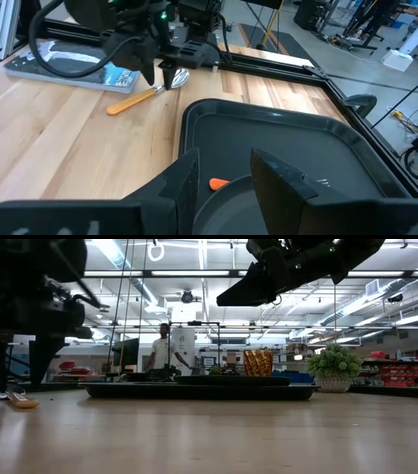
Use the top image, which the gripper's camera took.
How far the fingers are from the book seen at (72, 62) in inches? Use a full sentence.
Right now, the book seen at (72, 62) is 17.3 inches from the gripper tips.
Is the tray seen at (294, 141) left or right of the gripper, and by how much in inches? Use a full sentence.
The left/right displacement of the tray seen at (294, 141) relative to the tool tip is 6.0 inches to the right.
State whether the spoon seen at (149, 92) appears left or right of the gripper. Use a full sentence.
To bring the tool in line with the spoon seen at (149, 92), nudge it left.
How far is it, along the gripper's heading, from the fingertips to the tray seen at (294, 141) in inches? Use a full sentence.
Ignoring sideways offset, the tray seen at (294, 141) is ahead of the fingertips along the tool axis by 10.2 inches.
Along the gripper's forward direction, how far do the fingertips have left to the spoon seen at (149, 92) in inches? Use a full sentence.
The gripper's remaining advance to be level with the spoon seen at (149, 92) is 11.5 inches.
